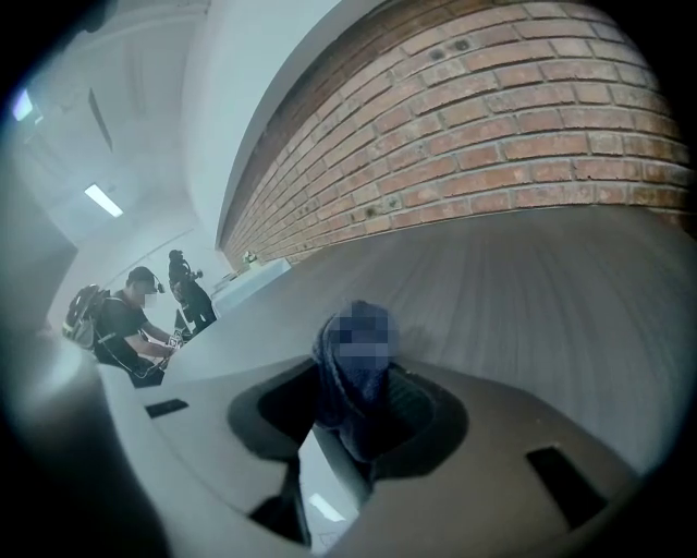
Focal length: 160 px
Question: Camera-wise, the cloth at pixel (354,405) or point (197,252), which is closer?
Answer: The cloth at pixel (354,405) sits closer.

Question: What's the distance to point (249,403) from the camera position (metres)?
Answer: I'd say 0.049 m.

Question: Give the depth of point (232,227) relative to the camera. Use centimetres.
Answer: About 176.9 cm from the camera.

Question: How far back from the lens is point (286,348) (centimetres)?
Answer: 22.0 cm.

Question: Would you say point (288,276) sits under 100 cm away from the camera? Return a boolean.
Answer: True

